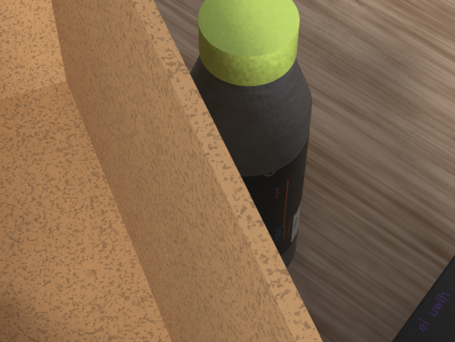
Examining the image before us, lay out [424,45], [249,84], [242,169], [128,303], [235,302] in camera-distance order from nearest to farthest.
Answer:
1. [235,302]
2. [249,84]
3. [242,169]
4. [128,303]
5. [424,45]

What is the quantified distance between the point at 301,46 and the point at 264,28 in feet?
0.542

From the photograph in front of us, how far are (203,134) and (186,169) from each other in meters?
0.025

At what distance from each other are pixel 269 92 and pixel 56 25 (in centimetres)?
14.0

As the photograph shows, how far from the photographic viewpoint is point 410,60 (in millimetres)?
457

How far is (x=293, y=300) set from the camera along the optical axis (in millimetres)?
196

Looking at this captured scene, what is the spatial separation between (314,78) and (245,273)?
24.7 cm

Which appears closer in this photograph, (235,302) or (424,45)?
(235,302)

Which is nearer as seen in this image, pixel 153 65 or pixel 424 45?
pixel 153 65

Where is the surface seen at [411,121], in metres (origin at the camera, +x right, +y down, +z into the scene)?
(0.079, -0.021, 0.438)

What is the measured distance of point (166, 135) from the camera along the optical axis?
0.831 ft

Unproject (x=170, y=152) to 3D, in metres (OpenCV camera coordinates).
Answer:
(-0.014, -0.005, 0.255)

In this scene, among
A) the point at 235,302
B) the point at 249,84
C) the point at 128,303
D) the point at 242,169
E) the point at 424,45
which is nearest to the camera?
the point at 235,302

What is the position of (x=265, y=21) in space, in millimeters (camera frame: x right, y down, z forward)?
(11, -44, 301)

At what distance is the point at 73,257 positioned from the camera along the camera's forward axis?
394 millimetres

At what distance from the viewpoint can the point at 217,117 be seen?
31.5cm

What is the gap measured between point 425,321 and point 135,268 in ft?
0.430

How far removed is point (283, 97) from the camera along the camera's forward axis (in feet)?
1.026

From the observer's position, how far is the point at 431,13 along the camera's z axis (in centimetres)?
47.5

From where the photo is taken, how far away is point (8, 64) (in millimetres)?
425

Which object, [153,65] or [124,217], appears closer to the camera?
[153,65]

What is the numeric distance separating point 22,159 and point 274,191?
129 mm

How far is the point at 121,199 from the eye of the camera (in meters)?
0.385
